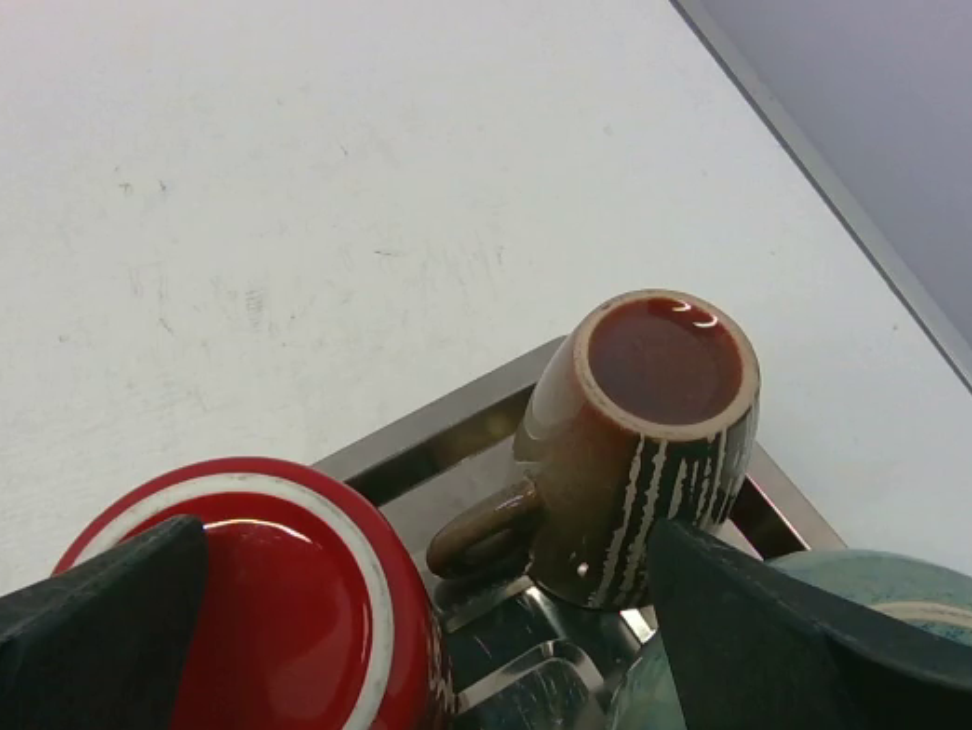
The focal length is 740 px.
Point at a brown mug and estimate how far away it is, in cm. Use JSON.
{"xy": [643, 447], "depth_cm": 15.7}
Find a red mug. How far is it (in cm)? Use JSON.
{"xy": [270, 671], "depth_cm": 13.2}
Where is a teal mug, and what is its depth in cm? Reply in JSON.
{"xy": [922, 606], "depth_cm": 14.1}
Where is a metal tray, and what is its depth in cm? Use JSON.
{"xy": [419, 440], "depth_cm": 24.5}
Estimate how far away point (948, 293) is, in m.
0.300
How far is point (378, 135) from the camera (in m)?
0.324
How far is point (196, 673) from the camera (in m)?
0.134
